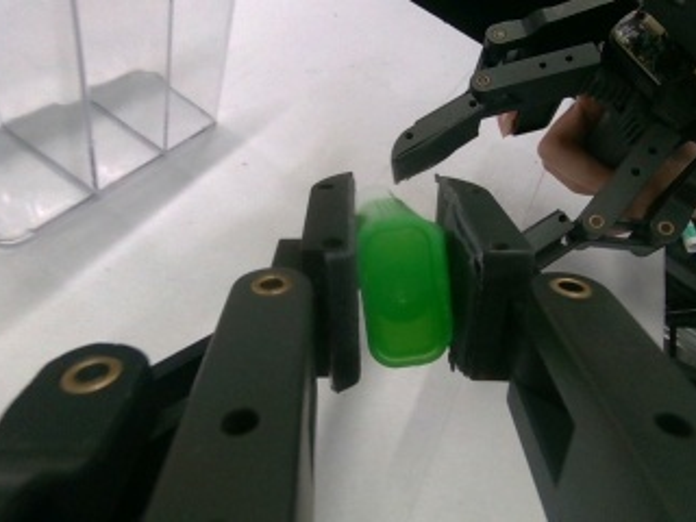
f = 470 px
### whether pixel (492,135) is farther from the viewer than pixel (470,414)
Yes

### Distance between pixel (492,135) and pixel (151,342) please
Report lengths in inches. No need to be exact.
About 11 in

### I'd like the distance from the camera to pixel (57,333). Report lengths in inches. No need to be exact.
About 7 in

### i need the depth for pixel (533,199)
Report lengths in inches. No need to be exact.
About 13 in

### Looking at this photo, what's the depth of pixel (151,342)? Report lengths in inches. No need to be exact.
About 7 in

